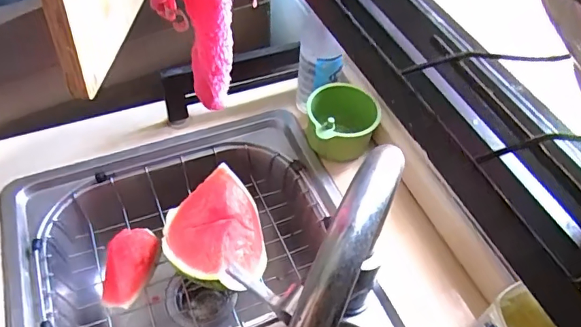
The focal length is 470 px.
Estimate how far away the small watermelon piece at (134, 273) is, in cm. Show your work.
Opposite edges: (135, 228), (125, 308)
Actual size ≈ 10.3 cm
Apparent size = sqrt((135 - 125)^2 + (308 - 228)^2) = 81 px
Depth = focal length * actual size / apparent size = 470 * 10.3 / 81 = 59.8 cm
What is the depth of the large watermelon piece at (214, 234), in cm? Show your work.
Opposite edges: (186, 196), (260, 279)
Actual size ≈ 13.8 cm
Apparent size = sqrt((260 - 186)^2 + (279 - 196)^2) = 111 px
Depth = focal length * actual size / apparent size = 470 * 13.8 / 111 = 58.4 cm
